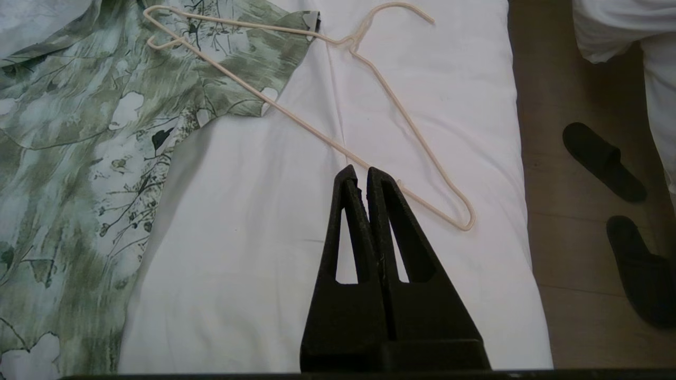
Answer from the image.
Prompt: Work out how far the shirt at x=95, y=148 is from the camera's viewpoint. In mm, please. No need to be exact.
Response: 293

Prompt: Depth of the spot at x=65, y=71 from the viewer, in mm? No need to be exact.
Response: 342

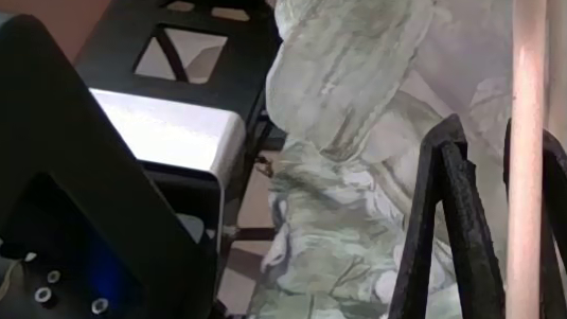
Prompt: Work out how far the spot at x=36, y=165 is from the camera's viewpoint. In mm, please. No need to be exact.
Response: 296

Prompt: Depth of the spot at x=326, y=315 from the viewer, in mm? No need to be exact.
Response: 363

